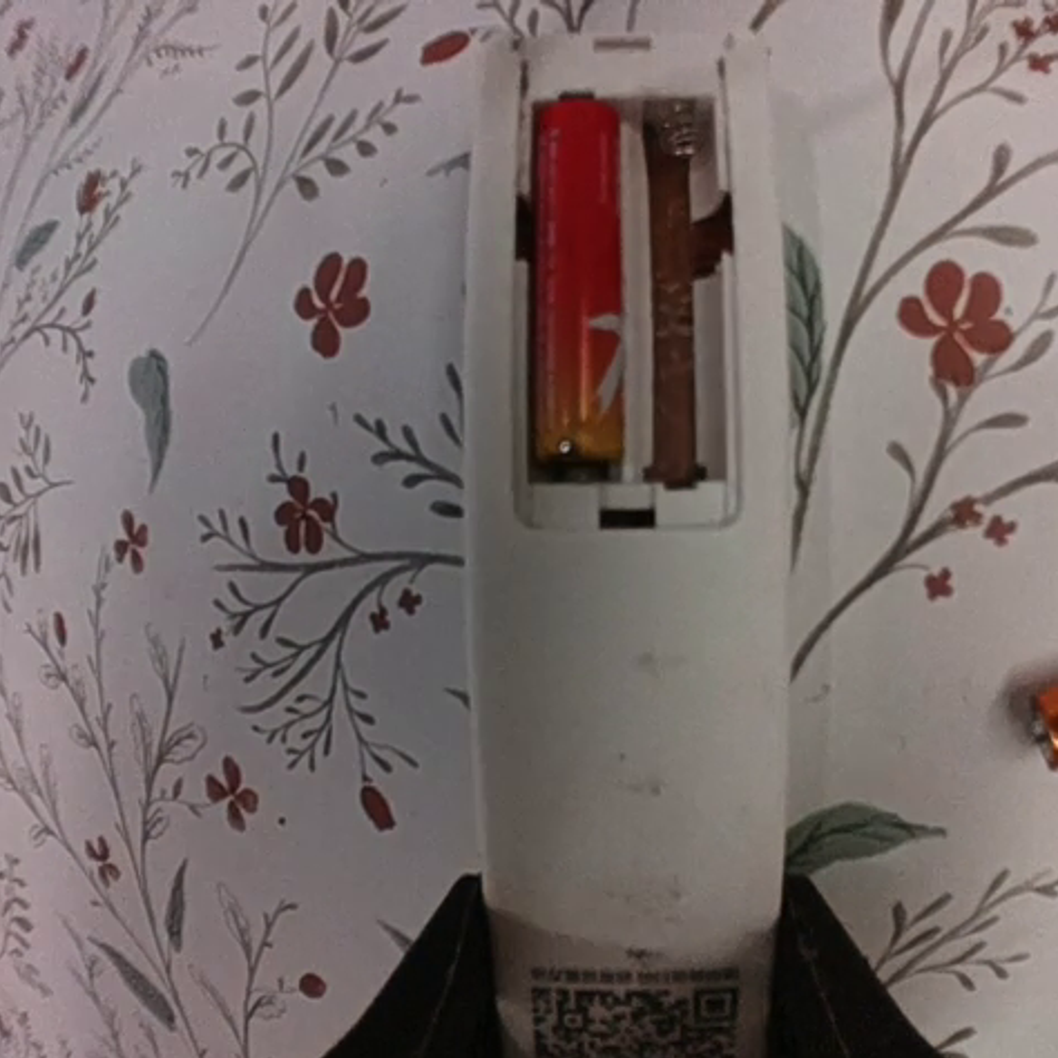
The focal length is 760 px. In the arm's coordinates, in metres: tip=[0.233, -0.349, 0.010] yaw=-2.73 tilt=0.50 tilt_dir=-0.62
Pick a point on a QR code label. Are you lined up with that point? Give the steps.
QR code label: at (590, 1027)
Spot straight below the gripper: (651, 880)
Offset right in the picture ≈ 0.005 m (measured parallel to the ground, though from here the point appears left of the landing spot)
Offset up in the picture ≈ 0.006 m (measured parallel to the ground, though from here the point appears below the landing spot)
Picture right, in the arm's axes = (cos(yaw), sin(yaw)) = (cos(-2.73), sin(-2.73)) = (-0.916, -0.400)
Picture up, in the arm's axes = (-sin(yaw), cos(yaw)) = (0.400, -0.916)
Move = offset right × picture right + offset up × picture up = 0.005 × (-0.916, -0.400) + 0.006 × (0.400, -0.916) = (-0.002, -0.007) m
New position = tip + move = (0.233, -0.349) + (-0.002, -0.007) = (0.231, -0.356) m
Length of the move = √((-0.002)² + (-0.007)²) = 0.007 m
Lined up (within 0.02 m)? 0.007 < 0.02, so yes
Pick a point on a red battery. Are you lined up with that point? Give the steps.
Red battery: at (576, 362)
Spot straight below the gripper: (651, 880)
Offset right in the picture ≈ -0.002 m
Offset up in the picture ≈ 0.070 m
Picture right, in the arm's axes = (cos(yaw), sin(yaw)) = (cos(-2.73), sin(-2.73)) = (-0.916, -0.400)
Picture up, in the arm's axes = (-sin(yaw), cos(yaw)) = (0.400, -0.916)
Move = offset right × picture right + offset up × picture up = -0.002 × (-0.916, -0.400) + 0.070 × (0.400, -0.916) = (0.030, -0.063) m
New position = tip + move = (0.233, -0.349) + (0.030, -0.063) = (0.263, -0.412) m
Length of the move = √(0.030² + (-0.063)²) = 0.070 m
Lined up (within 0.02 m)? 0.070 ≥ 0.02, so no
